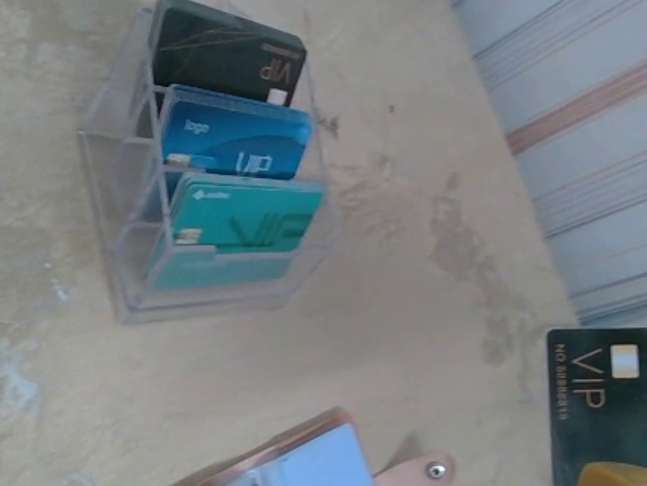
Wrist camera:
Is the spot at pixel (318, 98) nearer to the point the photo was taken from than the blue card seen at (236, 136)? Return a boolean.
false

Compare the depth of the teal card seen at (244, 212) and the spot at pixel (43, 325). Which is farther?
teal card seen at (244, 212)

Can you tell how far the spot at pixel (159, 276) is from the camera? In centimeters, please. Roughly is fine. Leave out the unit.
25

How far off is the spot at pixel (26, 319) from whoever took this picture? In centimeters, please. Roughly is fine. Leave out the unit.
22

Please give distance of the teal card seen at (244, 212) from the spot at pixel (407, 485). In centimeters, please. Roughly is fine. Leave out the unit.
19

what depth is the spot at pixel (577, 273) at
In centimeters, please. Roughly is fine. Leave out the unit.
71

